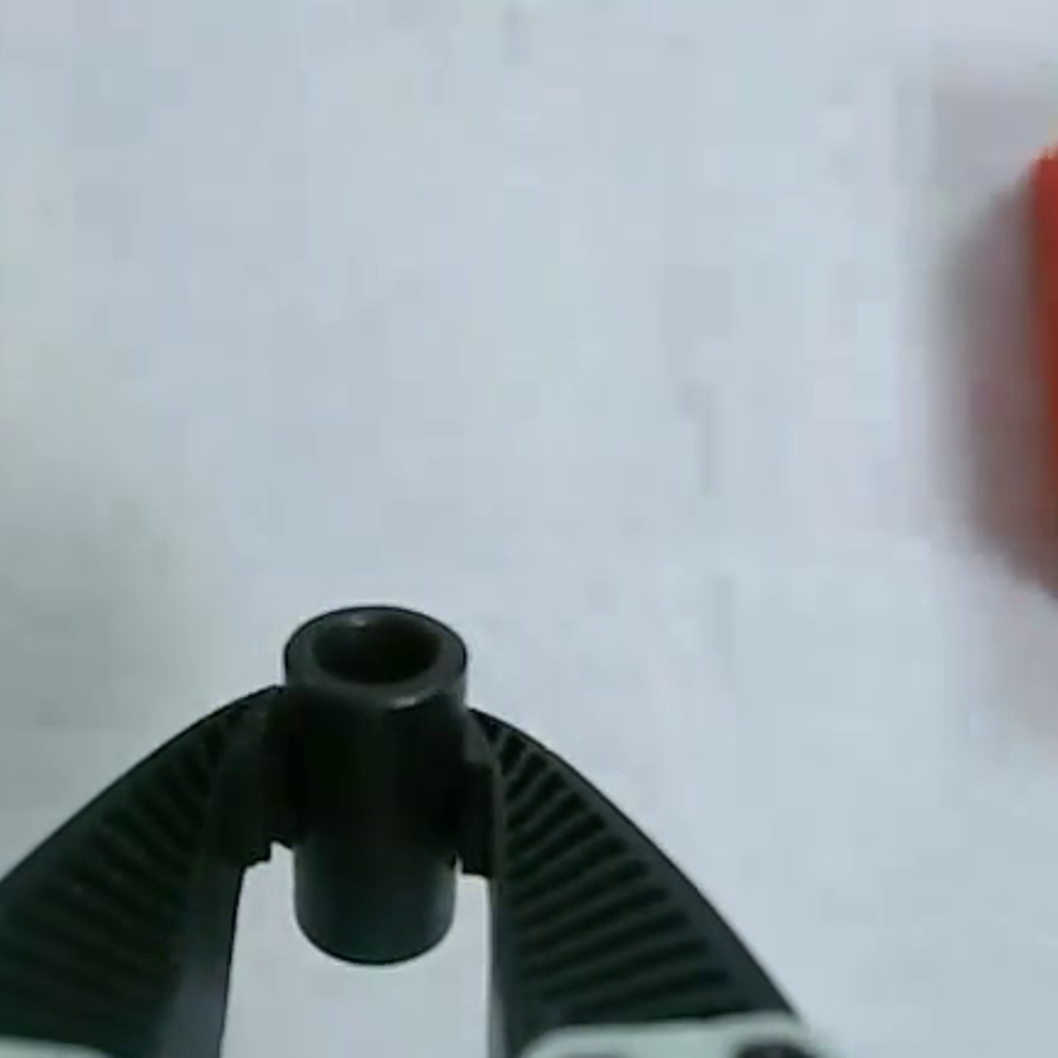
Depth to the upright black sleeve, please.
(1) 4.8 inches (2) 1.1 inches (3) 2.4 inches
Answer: (1)
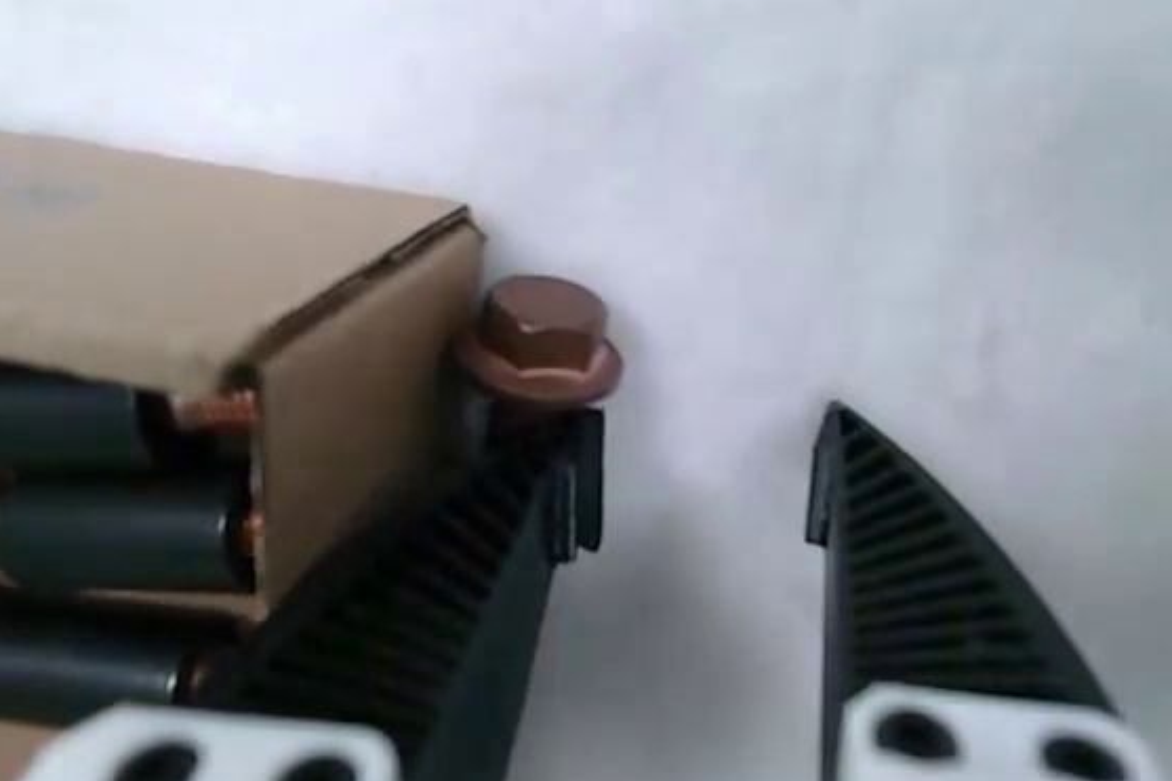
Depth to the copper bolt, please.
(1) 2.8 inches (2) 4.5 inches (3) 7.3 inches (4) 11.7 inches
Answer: (2)
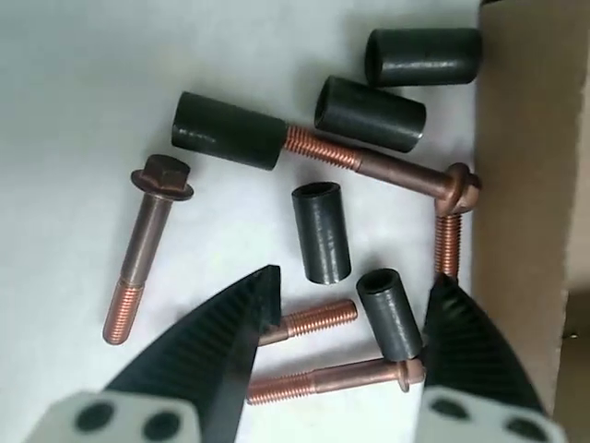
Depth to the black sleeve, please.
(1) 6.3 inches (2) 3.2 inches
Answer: (1)
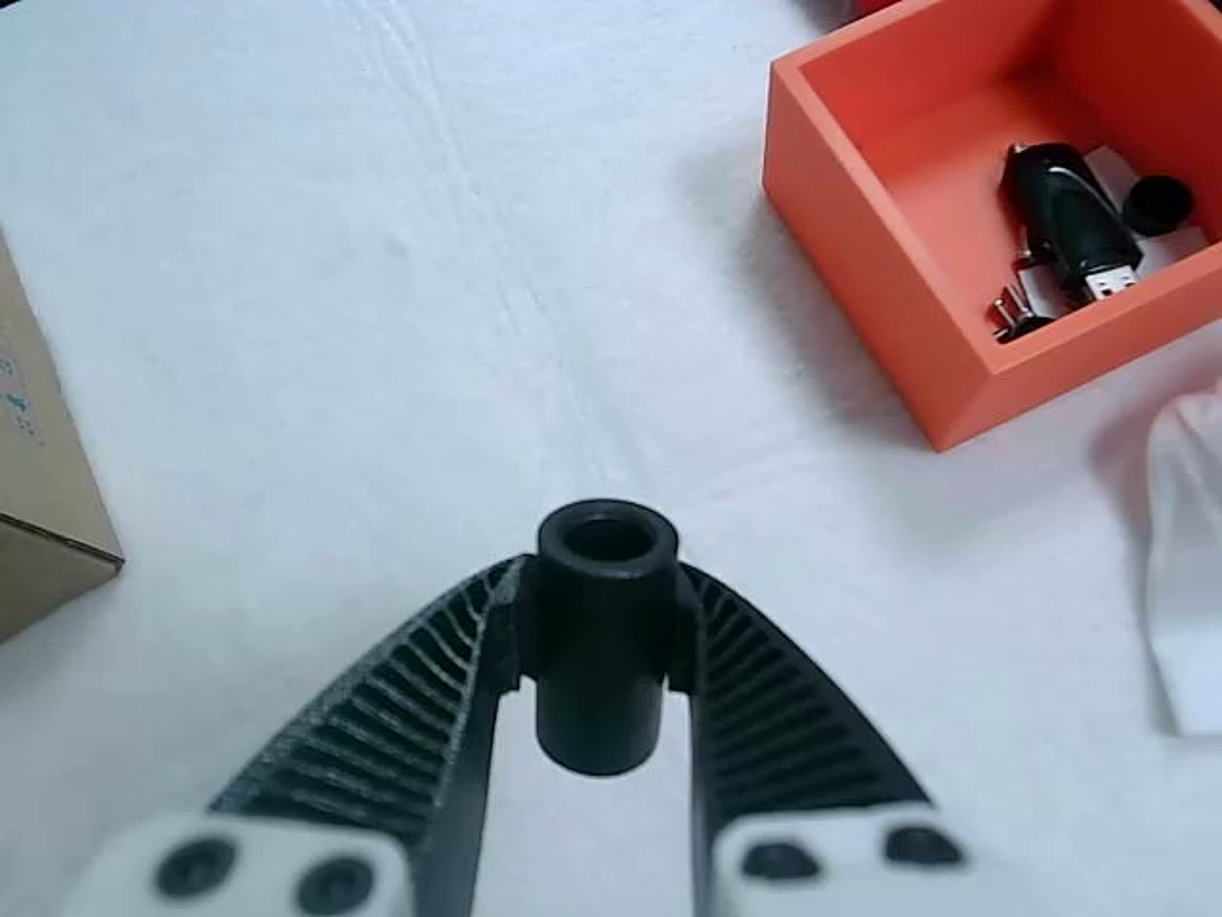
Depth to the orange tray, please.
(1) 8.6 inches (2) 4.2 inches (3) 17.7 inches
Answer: (1)
